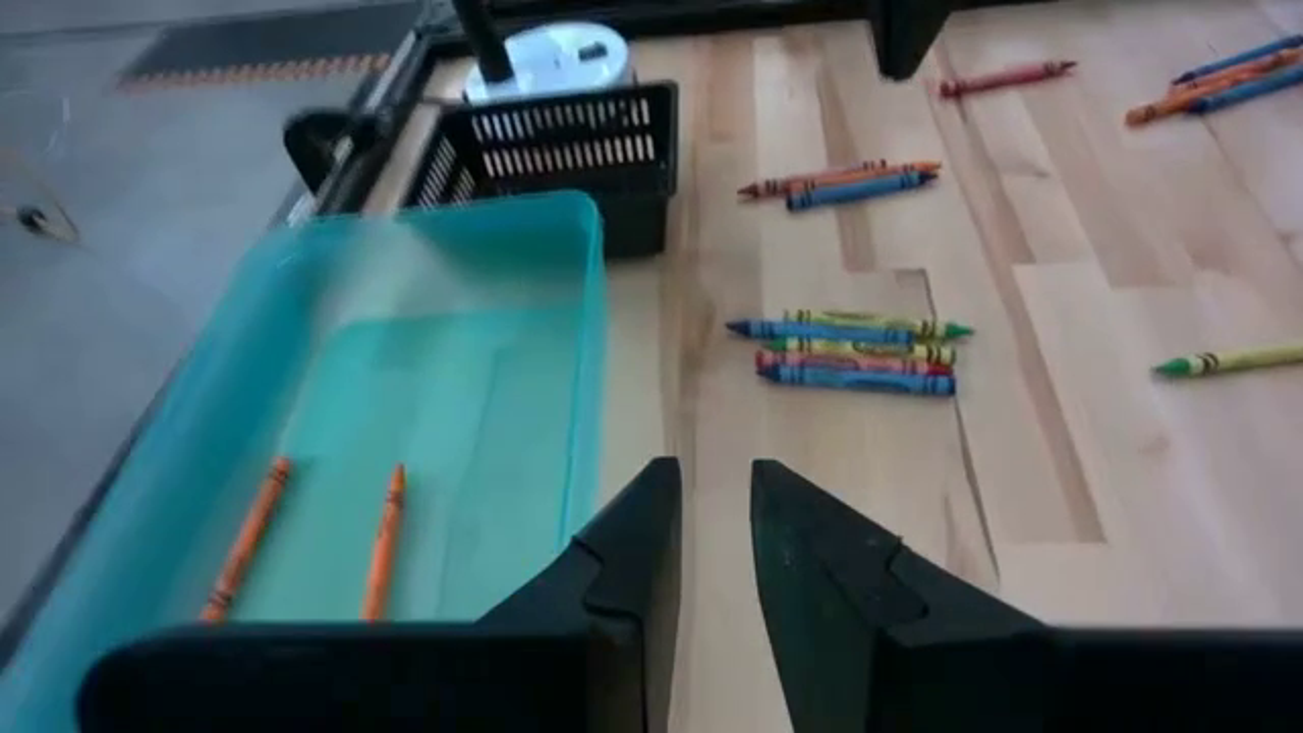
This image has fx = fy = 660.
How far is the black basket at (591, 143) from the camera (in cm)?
41.0
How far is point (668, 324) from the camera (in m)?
0.36
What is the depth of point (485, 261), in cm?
36.4
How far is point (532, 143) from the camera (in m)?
0.43
